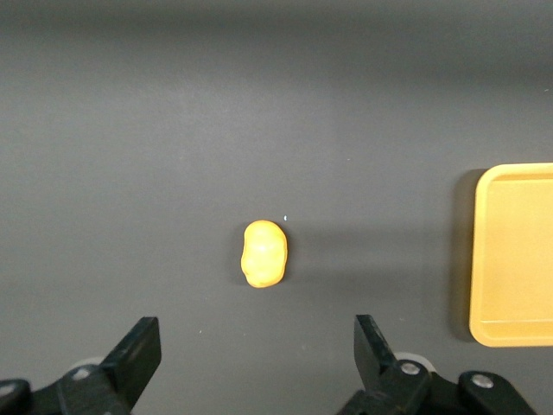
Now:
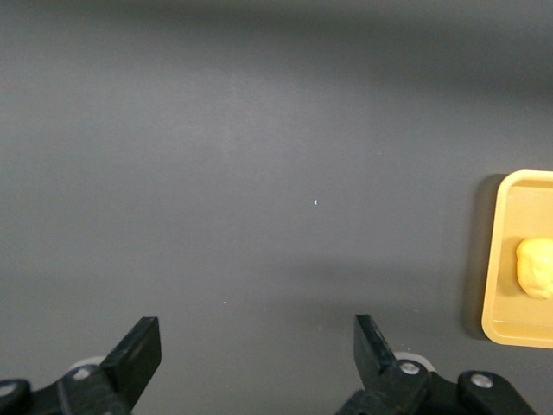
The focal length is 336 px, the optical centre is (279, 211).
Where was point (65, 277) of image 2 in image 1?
[26, 317]
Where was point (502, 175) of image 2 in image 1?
[481, 171]
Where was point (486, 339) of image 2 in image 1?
[475, 342]
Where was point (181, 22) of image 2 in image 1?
[119, 30]
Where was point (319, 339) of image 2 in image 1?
[303, 356]
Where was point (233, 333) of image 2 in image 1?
[213, 358]
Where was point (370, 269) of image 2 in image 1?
[349, 280]
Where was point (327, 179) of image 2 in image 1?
[296, 189]
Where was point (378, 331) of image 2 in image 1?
on the gripper
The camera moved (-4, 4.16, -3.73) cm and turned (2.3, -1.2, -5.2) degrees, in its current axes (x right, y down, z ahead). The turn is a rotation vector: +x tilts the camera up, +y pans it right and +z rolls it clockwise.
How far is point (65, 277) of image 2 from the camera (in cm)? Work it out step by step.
Same point in image 1: (26, 317)
Lens distortion: small
Corrected for the turn = (26, 317) rotated by (-2.3, 1.2, 5.2) degrees = (25, 307)
Parallax in x = 25 − 65 = -40 px
Pixels from centre = 25 − 279 = -254 px
Depth = (focal length × move right − pixels from centre × move ahead) ÷ parallax = (336 × (-4) − (-254) × (-3.73)) ÷ (-40) = (-1344 − 947.42) ÷ (-40) = -2291.42 ÷ (-40) = 57.3 cm
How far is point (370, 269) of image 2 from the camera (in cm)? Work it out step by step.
Same point in image 1: (349, 280)
Lens distortion: small
Corrected for the turn = (349, 280) rotated by (-2.3, 1.2, 5.2) degrees = (350, 301)
Parallax in y = 301 − 269 = 32 px
Pixels from centre = 301 − 211 = 90 px
Depth = (focal length × move down − pixels from centre × move ahead) ÷ parallax = (336 × 4.16 − 90 × (-3.73)) ÷ 32 = (1397.76 − (-335.7)) ÷ 32 = 1733.46 ÷ 32 = 54.2 cm
